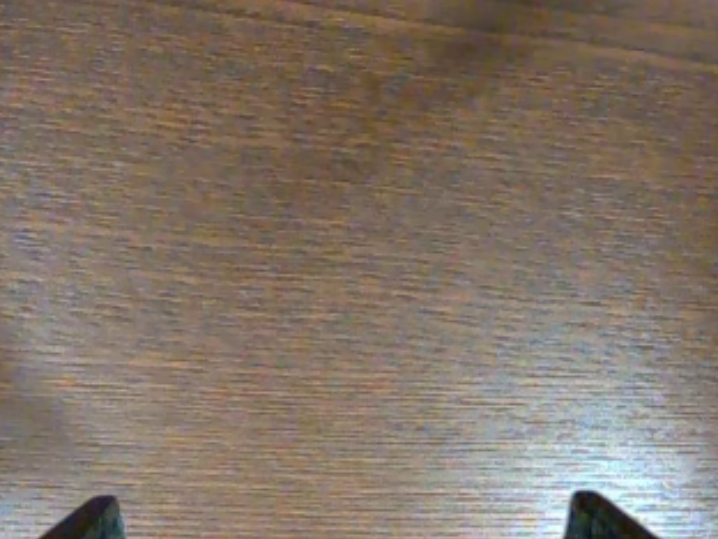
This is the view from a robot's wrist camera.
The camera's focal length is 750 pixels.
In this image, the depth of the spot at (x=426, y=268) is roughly 16 centimeters.
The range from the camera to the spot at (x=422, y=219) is 16 centimeters.
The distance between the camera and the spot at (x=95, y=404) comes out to 17 centimeters.
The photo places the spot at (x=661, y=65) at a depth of 15 centimeters.
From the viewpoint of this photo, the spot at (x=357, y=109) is 15 centimeters away.
